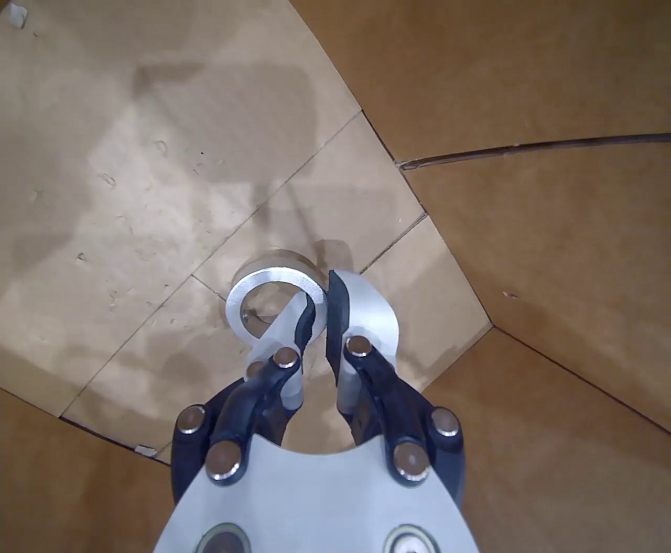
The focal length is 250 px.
The camera is separated from the cardboard box at (131, 157) by 0.098 m.
The camera is separated from the point at (399, 135) by 0.108 m.
The camera is separated from the point at (87, 223) by 0.101 m.
The camera is separated from the point at (179, 180) by 0.105 m.
